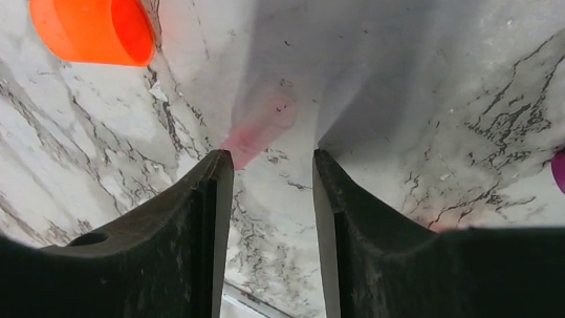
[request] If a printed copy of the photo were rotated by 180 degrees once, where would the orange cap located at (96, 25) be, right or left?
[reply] Right
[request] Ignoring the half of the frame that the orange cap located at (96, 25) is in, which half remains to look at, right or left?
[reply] Right
